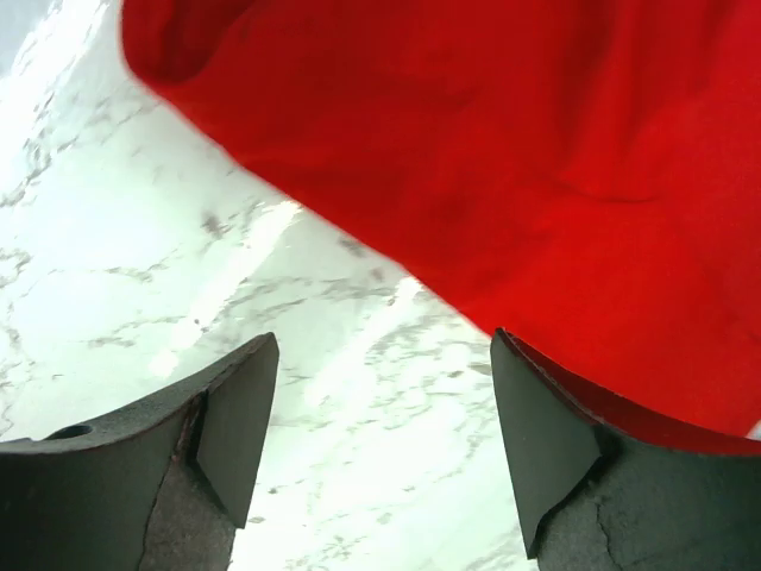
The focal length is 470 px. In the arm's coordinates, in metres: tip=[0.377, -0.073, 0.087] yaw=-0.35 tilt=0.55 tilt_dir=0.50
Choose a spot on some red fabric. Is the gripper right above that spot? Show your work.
Red fabric: pixel (553, 157)
Going straight down, the gripper lands at: (319, 256)
Gap right in the picture ≈ 0.119 m
Gap up in the picture ≈ 0.037 m
Picture right, in the arm's axes = (cos(yaw), sin(yaw)) = (cos(-0.35), sin(-0.35)) = (0.939, -0.343)
Picture up, in the arm's axes = (-sin(yaw), cos(yaw)) = (0.343, 0.939)
Move = gap right × picture right + gap up × picture up = 0.119 × (0.939, -0.343) + 0.037 × (0.343, 0.939) = (0.124, -0.006) m
Target = tip + move = (0.377, -0.073) + (0.124, -0.006) = (0.501, -0.079) m
Distance to move = √(0.124² + (-0.006)²) = 0.124 m
Lined up (within 0.02 m)? 0.124 ≥ 0.02, so no
